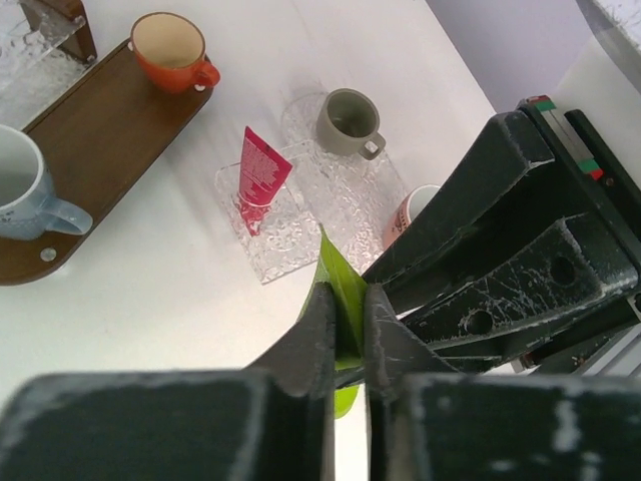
Q: Identify the one closer to the camera: the spot at x=137, y=35 or the spot at x=319, y=182.
A: the spot at x=137, y=35
Q: Give me the depth of the spot at x=633, y=83.
A: 3.9 inches
Q: Is the spot at x=66, y=151 or the spot at x=350, y=167 the nearer one?
A: the spot at x=66, y=151
Q: How far is the spot at x=137, y=35 to the spot at x=381, y=361?
A: 17.1 inches
